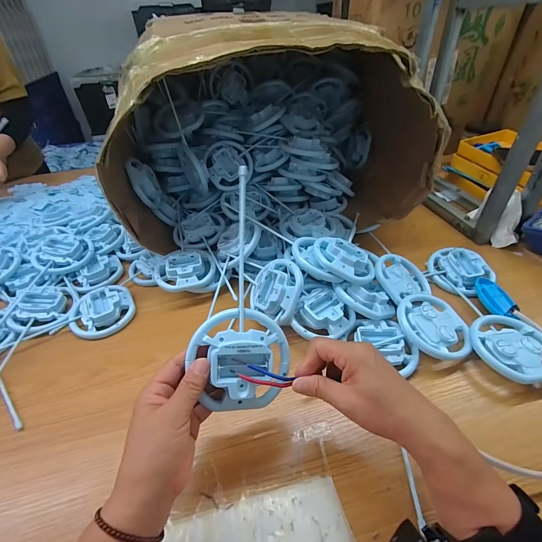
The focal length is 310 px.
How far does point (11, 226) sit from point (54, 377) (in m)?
0.522

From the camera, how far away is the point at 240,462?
344 millimetres

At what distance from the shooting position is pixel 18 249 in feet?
2.076

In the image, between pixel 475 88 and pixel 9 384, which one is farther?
pixel 475 88

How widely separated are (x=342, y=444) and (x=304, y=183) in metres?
0.494

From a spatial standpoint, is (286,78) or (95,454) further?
(286,78)

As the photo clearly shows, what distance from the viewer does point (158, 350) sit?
477 millimetres

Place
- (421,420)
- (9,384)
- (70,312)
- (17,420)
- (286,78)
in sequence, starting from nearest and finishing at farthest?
(421,420) → (17,420) → (9,384) → (70,312) → (286,78)

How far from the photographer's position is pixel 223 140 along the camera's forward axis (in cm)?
66.8

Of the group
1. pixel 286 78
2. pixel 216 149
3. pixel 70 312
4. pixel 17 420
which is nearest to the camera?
pixel 17 420

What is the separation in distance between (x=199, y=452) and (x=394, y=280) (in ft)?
1.202

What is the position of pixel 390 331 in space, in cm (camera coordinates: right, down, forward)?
(17.0, 8.7, 43.7)

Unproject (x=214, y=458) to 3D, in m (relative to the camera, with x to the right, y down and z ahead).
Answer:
(-0.065, 0.213, 0.349)

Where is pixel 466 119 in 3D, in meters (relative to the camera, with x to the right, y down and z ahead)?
(0.550, -0.426, 0.856)

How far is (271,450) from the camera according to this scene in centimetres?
35.4

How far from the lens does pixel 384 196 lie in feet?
2.184

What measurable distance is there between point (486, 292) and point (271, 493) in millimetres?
419

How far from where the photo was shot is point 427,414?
0.793 feet

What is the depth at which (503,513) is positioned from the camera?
217 millimetres

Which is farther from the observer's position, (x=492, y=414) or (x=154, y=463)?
(x=492, y=414)

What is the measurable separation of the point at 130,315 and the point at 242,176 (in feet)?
1.097

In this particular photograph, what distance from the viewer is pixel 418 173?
1.894ft
